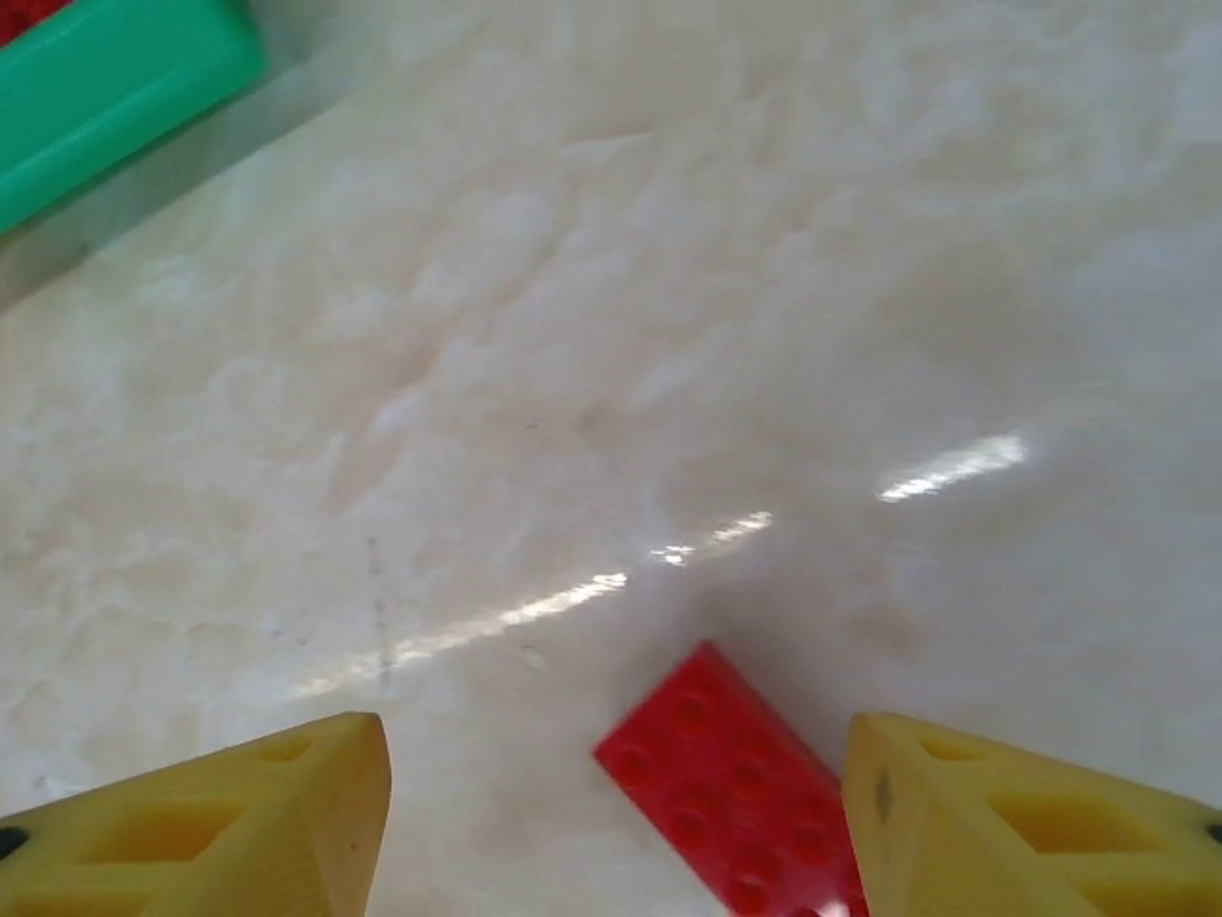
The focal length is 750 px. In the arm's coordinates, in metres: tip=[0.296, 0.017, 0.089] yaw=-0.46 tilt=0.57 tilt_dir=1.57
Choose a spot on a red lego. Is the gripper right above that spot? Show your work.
Red lego: at (732, 788)
Where the gripper would land: (700, 651)
Error right in the picture ~ 0.006 m
Error up in the picture ~ -0.028 m
Picture right, in the arm's axes = (cos(yaw), sin(yaw)) = (cos(-0.46), sin(-0.46)) = (0.896, -0.444)
Picture up, in the arm's axes = (-sin(yaw), cos(yaw)) = (0.444, 0.896)
Move = error right * picture right + error up * picture up = 0.006 * (0.896, -0.444) + (-0.028) * (0.444, 0.896) = (-0.007, -0.028) m
Target = tip + move = (0.296, 0.017) + (-0.007, -0.028) = (0.289, -0.011) m
Length of the move = sqrt((-0.007)**2 + (-0.028)**2) = 0.029 m
Lined up (within 0.02 m)? 0.029 >= 0.02, so no
